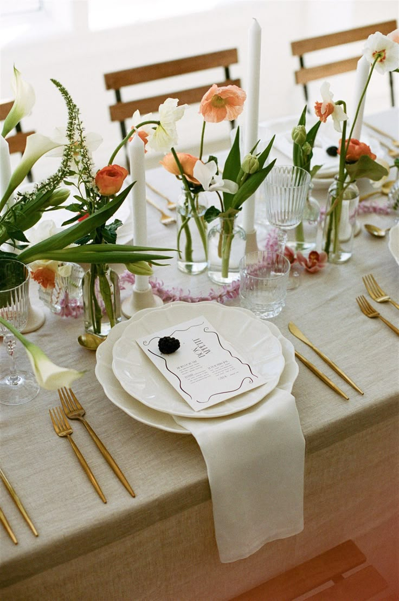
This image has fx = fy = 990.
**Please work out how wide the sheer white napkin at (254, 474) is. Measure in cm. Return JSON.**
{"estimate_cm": 12}

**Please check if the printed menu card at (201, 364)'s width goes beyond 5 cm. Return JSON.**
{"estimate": true}

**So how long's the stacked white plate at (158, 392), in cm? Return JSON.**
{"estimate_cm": 27}

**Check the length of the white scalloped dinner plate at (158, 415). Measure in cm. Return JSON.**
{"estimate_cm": 26}

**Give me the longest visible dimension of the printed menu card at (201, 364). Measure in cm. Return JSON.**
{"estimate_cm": 16}

